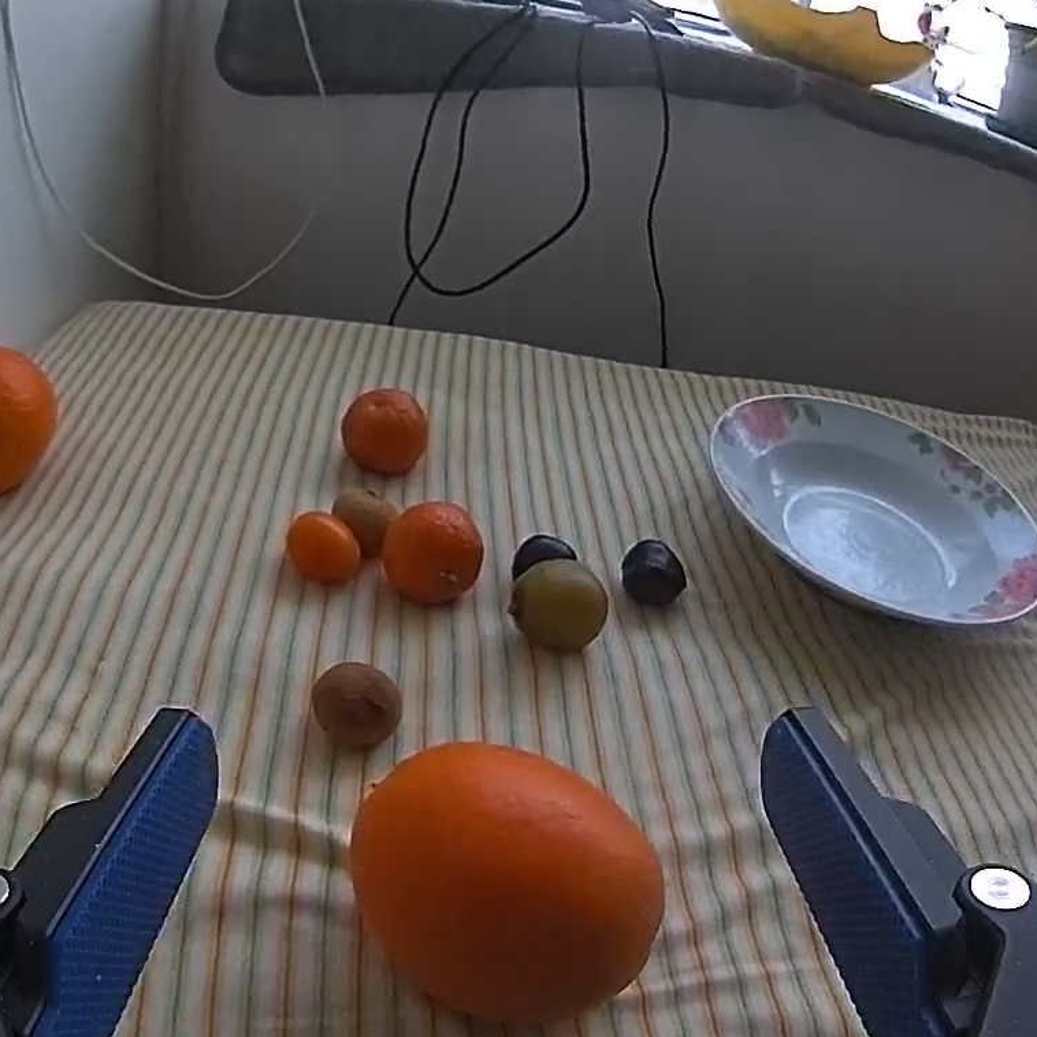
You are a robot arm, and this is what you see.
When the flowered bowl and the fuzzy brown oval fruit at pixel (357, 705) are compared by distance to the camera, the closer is the fuzzy brown oval fruit.
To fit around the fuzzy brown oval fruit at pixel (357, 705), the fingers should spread 2.7 cm.
